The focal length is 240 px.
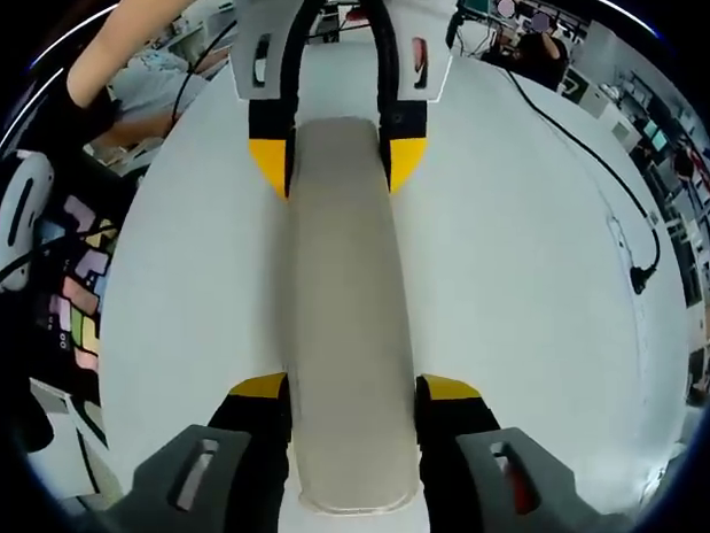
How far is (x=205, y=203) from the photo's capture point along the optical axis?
0.547 ft

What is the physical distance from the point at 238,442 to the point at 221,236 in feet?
0.467

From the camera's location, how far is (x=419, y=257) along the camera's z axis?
151 mm

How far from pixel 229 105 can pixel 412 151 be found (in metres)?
0.266

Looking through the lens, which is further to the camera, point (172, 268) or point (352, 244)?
point (172, 268)

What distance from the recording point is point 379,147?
14.4cm

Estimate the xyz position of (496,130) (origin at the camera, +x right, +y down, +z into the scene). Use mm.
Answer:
(166, -161, 217)

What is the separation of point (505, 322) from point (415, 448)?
0.102 metres

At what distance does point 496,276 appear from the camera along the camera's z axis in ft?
0.482

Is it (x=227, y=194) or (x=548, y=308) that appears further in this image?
(x=227, y=194)

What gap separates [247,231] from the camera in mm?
157

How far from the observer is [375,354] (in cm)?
9.3

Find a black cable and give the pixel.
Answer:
[600,161]

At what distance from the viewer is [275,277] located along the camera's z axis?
0.473ft

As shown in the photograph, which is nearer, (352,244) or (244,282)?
(352,244)

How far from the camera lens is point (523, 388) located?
117mm

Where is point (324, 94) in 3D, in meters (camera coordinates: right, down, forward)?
(-0.036, -0.200, 0.230)

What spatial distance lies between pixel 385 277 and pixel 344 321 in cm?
2.7
